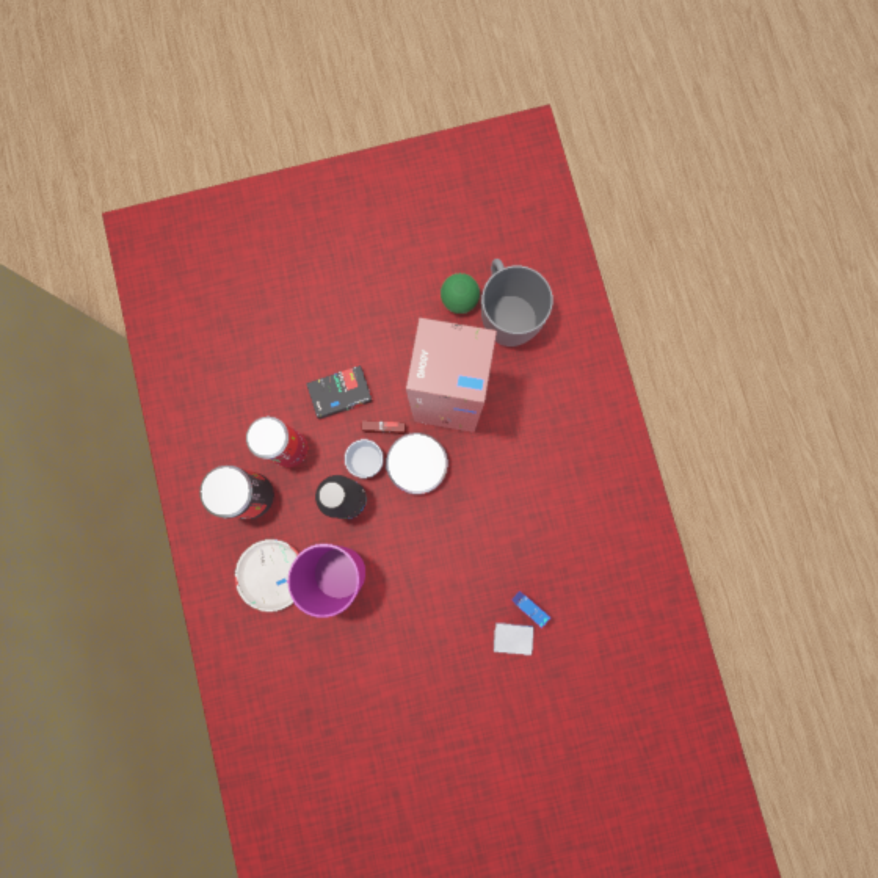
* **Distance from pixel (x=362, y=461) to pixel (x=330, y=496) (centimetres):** 14.3
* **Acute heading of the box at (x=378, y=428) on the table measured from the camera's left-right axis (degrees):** 3
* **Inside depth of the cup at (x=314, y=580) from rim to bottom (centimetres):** 13.2
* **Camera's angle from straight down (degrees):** 7
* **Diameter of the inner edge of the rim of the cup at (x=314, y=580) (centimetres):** 8.2
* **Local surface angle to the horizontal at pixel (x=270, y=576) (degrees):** 0
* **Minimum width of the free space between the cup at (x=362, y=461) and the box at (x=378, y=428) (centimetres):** 1.6
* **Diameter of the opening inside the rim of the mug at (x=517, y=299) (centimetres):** 9.0
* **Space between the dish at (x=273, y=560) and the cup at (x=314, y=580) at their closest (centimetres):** 0.8
